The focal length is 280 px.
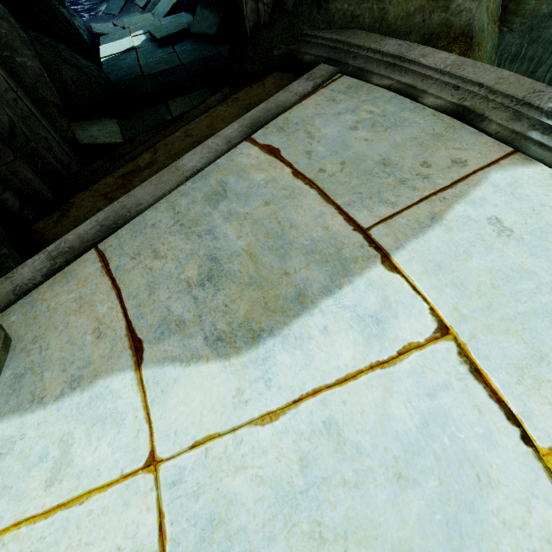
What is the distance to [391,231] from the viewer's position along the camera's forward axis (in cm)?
164

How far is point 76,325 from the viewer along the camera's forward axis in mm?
1561

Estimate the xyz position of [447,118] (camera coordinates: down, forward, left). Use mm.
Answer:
(-1215, 2131, -1322)

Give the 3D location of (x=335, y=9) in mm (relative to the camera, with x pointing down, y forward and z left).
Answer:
(-2620, 2709, -588)

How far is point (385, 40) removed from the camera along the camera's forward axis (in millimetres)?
2537

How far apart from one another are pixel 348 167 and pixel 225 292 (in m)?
1.26

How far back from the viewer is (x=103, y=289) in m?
1.67

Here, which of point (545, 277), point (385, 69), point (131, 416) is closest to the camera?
point (131, 416)

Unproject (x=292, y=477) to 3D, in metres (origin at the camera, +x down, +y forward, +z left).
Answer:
(0.79, 1.08, -0.07)

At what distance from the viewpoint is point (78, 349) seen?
1.48m

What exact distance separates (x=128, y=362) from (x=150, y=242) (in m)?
0.79

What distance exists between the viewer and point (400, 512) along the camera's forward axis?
3.25 feet

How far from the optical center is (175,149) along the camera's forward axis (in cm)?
254

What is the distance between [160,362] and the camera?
4.55 ft

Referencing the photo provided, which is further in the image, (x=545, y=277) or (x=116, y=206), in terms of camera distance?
(x=116, y=206)

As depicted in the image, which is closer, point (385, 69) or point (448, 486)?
point (448, 486)

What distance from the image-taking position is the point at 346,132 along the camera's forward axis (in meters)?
2.19

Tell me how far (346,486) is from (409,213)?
145cm

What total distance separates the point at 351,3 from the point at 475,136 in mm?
1892

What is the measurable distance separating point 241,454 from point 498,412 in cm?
105

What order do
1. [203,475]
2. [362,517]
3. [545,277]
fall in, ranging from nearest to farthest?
[362,517], [203,475], [545,277]

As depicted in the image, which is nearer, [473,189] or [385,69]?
[473,189]

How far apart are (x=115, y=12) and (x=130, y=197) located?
36.1 feet
